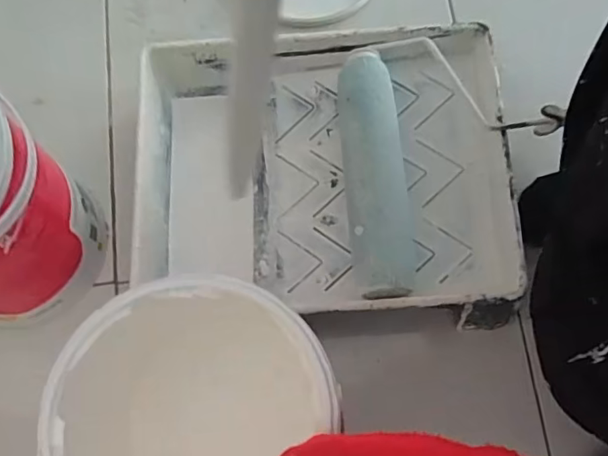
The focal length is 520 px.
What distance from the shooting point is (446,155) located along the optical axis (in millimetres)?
529

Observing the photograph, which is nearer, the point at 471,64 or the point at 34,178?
the point at 34,178

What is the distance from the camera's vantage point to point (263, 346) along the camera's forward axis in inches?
18.02

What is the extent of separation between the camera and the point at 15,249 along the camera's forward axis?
421mm

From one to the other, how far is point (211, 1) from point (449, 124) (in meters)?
0.320

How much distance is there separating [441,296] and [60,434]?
309 millimetres

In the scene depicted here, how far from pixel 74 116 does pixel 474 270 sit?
0.483 metres

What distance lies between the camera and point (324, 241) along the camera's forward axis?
0.514m

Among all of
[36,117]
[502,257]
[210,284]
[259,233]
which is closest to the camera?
[210,284]

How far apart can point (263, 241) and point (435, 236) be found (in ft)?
0.563

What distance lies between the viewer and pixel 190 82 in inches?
23.17

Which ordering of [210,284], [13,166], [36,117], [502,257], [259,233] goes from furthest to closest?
[36,117] → [259,233] → [502,257] → [13,166] → [210,284]

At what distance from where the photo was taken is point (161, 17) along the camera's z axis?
25.96 inches

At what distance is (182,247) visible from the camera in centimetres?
58.3

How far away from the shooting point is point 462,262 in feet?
1.588

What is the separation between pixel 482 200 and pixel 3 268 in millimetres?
423

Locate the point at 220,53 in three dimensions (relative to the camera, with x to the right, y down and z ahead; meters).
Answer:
(-0.082, -0.172, 0.559)

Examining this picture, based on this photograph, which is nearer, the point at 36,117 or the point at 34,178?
the point at 34,178

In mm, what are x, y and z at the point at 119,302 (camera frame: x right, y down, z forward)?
(-117, 49, 333)

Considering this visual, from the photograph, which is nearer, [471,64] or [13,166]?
[13,166]

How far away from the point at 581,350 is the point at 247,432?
0.892 ft

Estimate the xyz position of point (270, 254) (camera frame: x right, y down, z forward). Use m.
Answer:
(-0.032, 0.029, 0.519)

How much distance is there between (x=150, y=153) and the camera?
1.784 feet
